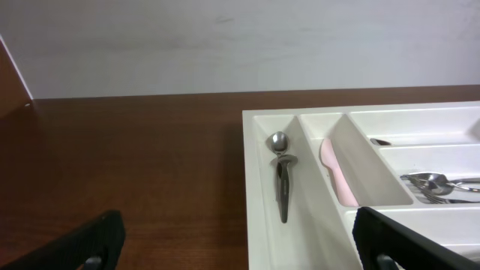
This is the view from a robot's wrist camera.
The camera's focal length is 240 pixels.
Project the fingertip-to-spoon @ (433, 181) vector onto the approach axis: how long is it? Answer: ~18.7 cm.
How far should the hand move laterally to line up with the spoon @ (433, 181)? Answer: Right 25.3 cm.
